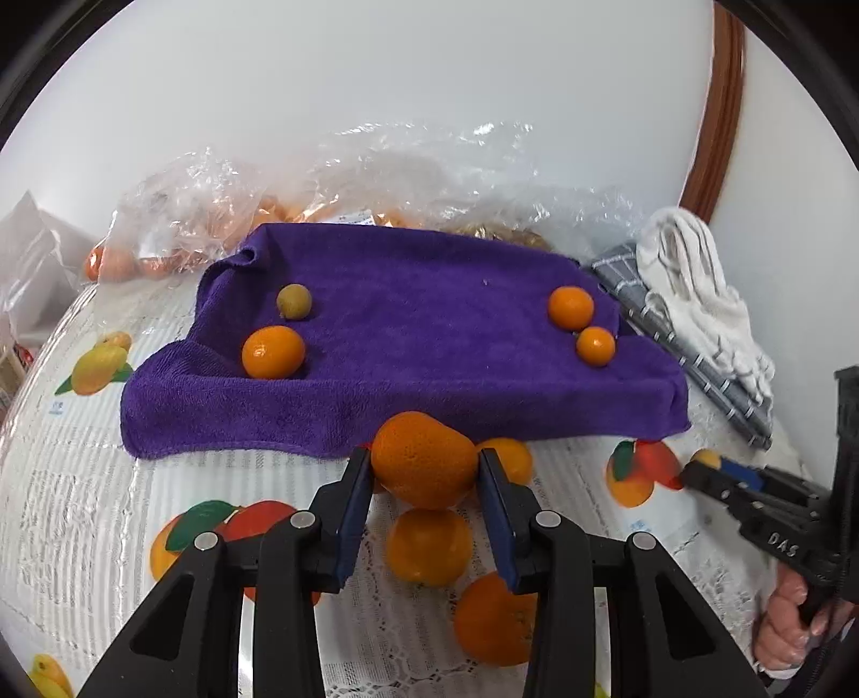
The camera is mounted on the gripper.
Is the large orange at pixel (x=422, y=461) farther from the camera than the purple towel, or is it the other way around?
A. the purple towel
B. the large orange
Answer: A
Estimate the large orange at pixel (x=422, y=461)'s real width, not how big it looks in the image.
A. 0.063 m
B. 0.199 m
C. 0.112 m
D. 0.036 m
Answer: D
